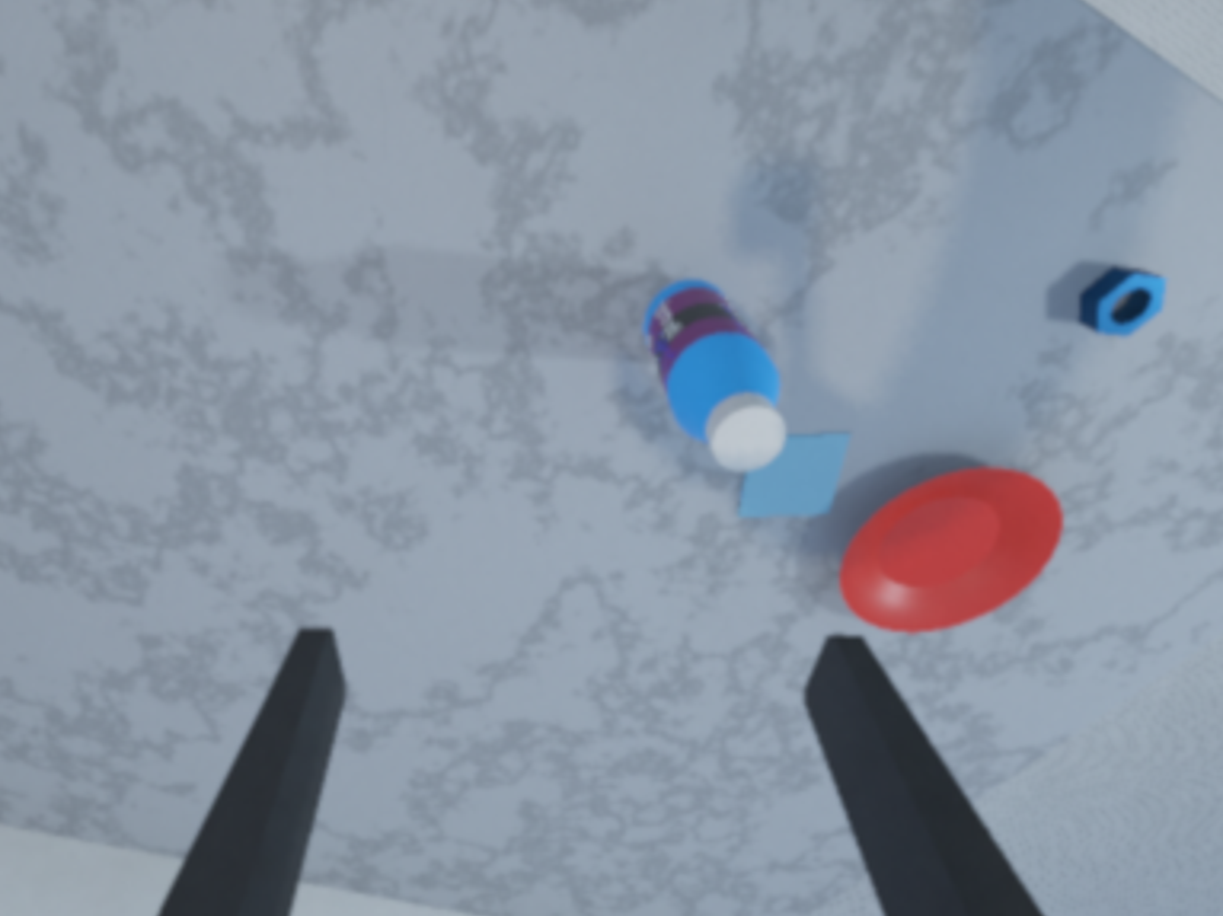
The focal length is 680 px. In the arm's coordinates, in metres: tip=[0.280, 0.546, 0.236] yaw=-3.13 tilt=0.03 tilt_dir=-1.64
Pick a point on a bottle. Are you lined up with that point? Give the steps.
Bottle: at (716, 375)
Spot straight below the gripper: (543, 223)
Offset right in the picture: about 0.075 m
Offset up in the picture: about -0.036 m
Picture right, in the arm's axes = (cos(yaw), sin(yaw)) = (cos(-3.13), sin(-3.13)) = (-1.000, -0.012)
Picture up, in the arm's axes = (-sin(yaw), cos(yaw)) = (0.012, -1.000)
Move = offset right * picture right + offset up * picture up = 0.075 * (-1.000, -0.012) + (-0.036) * (0.012, -1.000) = (-0.075, 0.035) m
New position = tip + move = (0.280, 0.546) + (-0.075, 0.035) = (0.205, 0.581) m
Distance to move = sqrt((-0.075)^2 + 0.035^2) = 0.083 m
Lined up (within 0.02 m)? 0.083 >= 0.02, so no
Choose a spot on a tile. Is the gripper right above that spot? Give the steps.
Tile: at (796, 477)
Spot straight below the gripper: (543, 223)
Offset right in the picture: about 0.174 m
Offset up in the picture: about -0.152 m
Picture right, in the arm's axes = (cos(yaw), sin(yaw)) = (cos(-3.13), sin(-3.13)) = (-1.000, -0.012)
Picture up, in the arm's axes = (-sin(yaw), cos(yaw)) = (0.012, -1.000)
Move = offset right * picture right + offset up * picture up = 0.174 * (-1.000, -0.012) + (-0.152) * (0.012, -1.000) = (-0.176, 0.150) m
New position = tip + move = (0.280, 0.546) + (-0.176, 0.150) = (0.104, 0.696) m
Distance to move = sqrt((-0.176)^2 + 0.150^2) = 0.231 m
Lined up (within 0.02 m)? 0.231 >= 0.02, so no
